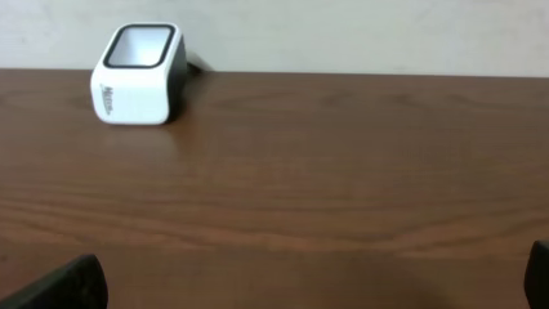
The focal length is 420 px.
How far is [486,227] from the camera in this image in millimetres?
327

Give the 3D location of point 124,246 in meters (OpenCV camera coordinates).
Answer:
(-0.115, 0.071, 0.336)

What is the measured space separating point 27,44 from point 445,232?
0.62 m

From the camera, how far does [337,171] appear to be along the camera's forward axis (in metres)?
0.40

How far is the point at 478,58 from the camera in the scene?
0.55 metres

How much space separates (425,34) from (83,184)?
45.0cm

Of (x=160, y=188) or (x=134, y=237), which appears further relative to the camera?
(x=160, y=188)

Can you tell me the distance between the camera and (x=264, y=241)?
331 mm

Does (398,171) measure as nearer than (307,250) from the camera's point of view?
No

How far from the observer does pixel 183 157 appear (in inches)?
17.08

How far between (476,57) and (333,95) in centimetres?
21.4

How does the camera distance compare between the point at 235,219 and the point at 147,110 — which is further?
the point at 147,110

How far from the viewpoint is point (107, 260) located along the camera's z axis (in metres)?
0.33

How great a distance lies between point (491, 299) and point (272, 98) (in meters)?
0.34

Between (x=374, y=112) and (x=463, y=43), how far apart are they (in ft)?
0.59

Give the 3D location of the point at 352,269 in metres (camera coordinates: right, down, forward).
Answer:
(0.057, 0.083, 0.302)

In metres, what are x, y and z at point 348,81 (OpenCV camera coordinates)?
(0.103, -0.101, 0.567)

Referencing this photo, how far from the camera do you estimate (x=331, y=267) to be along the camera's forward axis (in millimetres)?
306

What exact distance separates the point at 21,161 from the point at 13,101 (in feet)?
0.53

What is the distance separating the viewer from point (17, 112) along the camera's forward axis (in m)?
0.53

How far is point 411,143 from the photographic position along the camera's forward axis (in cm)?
43.4

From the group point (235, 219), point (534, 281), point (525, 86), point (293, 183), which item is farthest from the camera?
point (525, 86)

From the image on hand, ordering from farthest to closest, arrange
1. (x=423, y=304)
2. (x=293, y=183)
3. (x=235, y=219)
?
(x=293, y=183) → (x=235, y=219) → (x=423, y=304)
